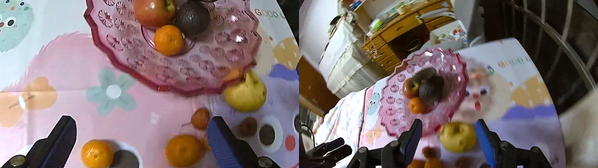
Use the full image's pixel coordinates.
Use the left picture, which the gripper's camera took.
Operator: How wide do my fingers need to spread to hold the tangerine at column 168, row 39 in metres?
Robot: 0.045 metres
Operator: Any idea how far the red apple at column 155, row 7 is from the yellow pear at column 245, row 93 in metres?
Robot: 0.180 metres
